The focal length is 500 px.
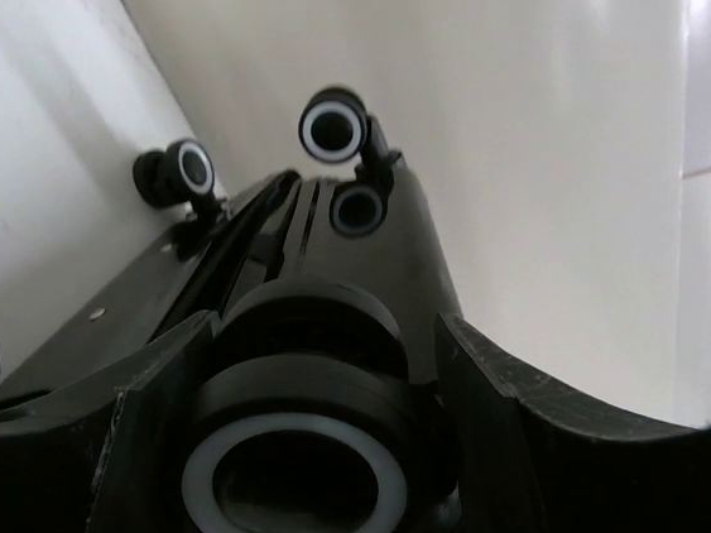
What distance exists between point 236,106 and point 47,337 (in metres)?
0.368

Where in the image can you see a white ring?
(298, 466)

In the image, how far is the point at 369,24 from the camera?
52.6cm

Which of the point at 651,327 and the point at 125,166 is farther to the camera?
the point at 651,327

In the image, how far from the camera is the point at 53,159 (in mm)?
343

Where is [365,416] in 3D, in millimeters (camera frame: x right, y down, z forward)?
(2, 32, 105)

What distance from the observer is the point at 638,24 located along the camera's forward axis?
525 mm

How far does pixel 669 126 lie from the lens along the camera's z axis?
1.952 feet

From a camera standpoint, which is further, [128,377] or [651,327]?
[651,327]

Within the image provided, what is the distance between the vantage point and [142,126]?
46.7cm

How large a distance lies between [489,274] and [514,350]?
168 millimetres

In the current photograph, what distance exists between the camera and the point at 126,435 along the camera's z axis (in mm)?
80

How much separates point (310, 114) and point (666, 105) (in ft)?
1.455

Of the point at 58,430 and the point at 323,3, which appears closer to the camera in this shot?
the point at 58,430

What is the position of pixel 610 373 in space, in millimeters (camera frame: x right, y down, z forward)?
(437, 183, 843)

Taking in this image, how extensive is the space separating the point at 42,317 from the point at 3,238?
5.2 centimetres

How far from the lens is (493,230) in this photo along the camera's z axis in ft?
2.224

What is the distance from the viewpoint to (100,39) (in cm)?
44.1
